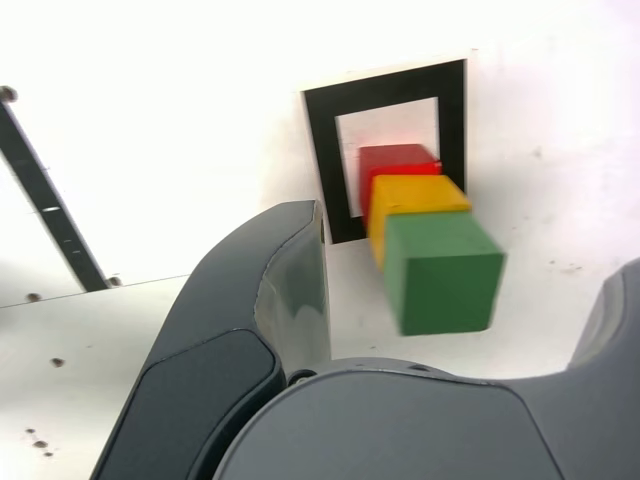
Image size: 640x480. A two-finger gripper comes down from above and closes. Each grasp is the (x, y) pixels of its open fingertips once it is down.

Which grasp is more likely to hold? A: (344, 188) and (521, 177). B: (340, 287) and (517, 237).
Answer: B

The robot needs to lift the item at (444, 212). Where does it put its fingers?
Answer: [[341, 259], [514, 245]]

